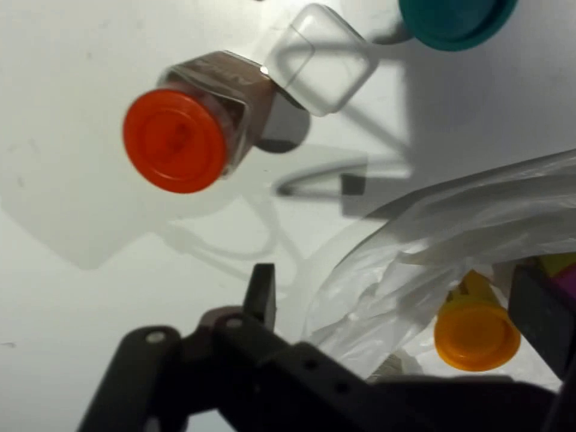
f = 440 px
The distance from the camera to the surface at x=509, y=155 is 26.6 cm.
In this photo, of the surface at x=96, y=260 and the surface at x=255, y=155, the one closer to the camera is the surface at x=255, y=155.
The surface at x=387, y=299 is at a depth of 26.2 cm.
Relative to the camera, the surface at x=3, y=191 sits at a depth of 34.0 cm.
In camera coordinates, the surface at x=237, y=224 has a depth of 32.0 cm.
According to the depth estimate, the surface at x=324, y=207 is 30.3 cm from the camera.
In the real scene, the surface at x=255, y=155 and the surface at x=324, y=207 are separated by 5.9 cm, point to point.
